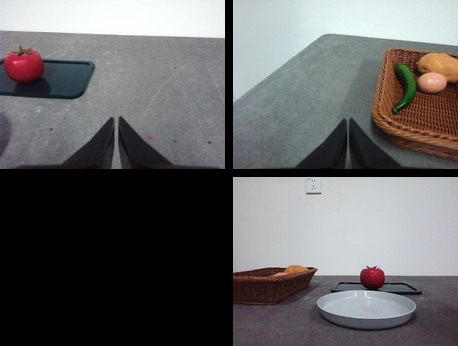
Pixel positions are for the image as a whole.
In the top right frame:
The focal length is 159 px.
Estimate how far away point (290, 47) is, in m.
0.790
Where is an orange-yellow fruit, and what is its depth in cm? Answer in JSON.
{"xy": [438, 64], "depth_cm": 35.1}
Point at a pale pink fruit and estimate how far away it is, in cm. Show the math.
Position in the image: (431, 82)
Edge pixels: (432, 72), (432, 93)
Size in pixels = 93 − 72 = 21 px
Actual size ≈ 4.4 cm
Distance = focal length × actual size ÷ size in pixels = 159 × 4.4 ÷ 21 = 33.3 cm
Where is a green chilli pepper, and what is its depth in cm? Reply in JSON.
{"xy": [407, 86], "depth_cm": 32.6}
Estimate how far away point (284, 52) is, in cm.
80.7
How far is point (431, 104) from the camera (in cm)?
31.6
